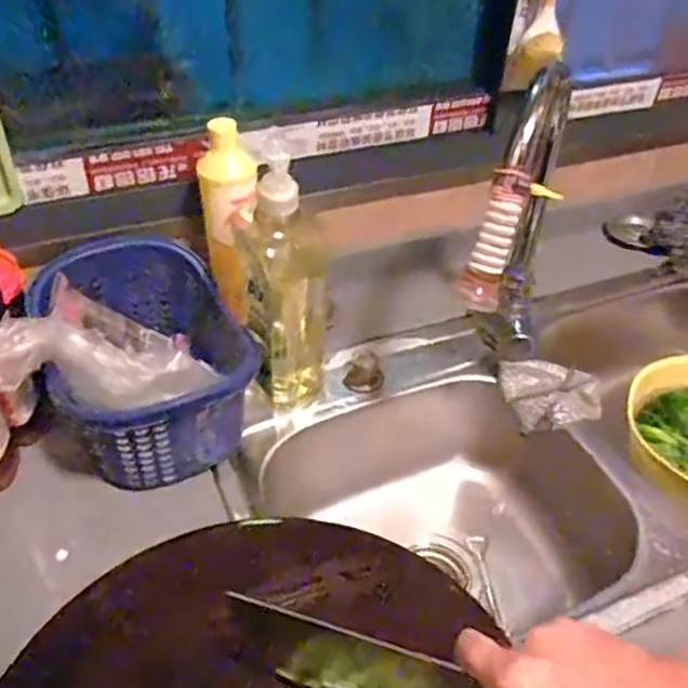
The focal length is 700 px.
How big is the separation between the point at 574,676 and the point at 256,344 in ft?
1.588

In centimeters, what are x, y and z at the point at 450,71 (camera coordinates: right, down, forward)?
(12.4, -31.6, 80.7)

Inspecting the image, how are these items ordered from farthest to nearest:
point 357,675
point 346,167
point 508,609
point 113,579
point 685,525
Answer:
point 346,167, point 508,609, point 685,525, point 113,579, point 357,675

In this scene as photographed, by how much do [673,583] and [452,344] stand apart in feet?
1.116

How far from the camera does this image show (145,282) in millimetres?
742

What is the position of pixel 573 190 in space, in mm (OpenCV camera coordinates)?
(322, -214, 973)

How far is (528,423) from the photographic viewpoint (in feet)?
2.545

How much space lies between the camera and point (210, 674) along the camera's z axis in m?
0.477

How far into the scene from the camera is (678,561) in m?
0.623

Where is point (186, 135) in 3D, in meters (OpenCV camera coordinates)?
(-0.168, -0.223, 0.744)

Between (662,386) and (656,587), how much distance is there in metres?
0.354

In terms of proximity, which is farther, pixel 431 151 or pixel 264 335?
pixel 431 151

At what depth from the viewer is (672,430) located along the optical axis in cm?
84.2

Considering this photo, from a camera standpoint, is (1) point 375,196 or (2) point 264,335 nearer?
(2) point 264,335

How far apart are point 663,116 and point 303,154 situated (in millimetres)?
497

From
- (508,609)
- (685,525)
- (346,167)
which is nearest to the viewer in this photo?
(685,525)

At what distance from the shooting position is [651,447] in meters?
0.800

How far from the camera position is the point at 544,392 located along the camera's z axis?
2.550 feet

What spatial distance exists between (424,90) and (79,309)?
1.539 feet

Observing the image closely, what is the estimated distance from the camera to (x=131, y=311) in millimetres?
754

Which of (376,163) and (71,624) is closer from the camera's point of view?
(71,624)

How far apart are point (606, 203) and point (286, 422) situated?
57.5cm

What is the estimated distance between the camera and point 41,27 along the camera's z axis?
65.0 cm
